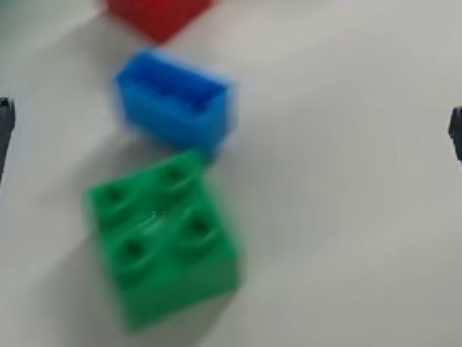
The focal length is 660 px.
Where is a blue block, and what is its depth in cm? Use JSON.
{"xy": [170, 98], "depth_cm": 18.9}
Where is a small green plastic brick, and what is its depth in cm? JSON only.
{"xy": [165, 245], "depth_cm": 15.5}
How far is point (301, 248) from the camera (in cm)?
17.1
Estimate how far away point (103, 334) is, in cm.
16.3
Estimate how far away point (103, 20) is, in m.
0.245
